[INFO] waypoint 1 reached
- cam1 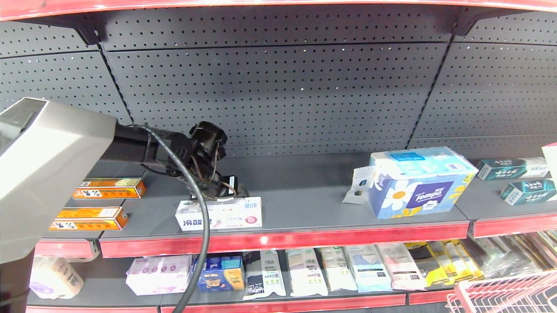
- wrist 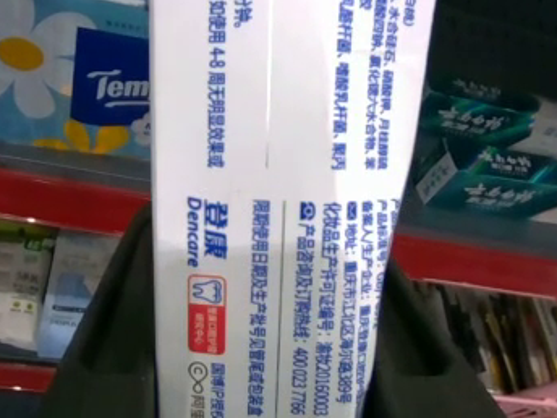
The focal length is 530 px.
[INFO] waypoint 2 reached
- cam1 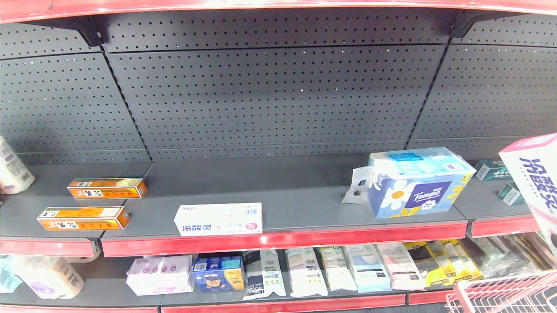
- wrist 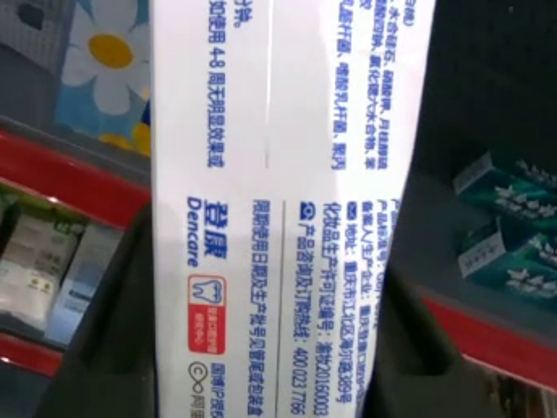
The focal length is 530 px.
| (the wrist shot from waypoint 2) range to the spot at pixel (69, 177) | 381 millimeters |
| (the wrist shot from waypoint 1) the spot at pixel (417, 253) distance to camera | 496 millimeters |
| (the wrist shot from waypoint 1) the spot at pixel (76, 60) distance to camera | 331 millimeters |
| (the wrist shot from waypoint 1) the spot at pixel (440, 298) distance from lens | 971 millimeters |
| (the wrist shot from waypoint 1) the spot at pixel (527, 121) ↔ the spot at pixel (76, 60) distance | 462 millimeters |
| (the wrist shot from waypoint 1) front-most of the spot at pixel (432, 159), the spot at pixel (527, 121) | the spot at pixel (432, 159) |
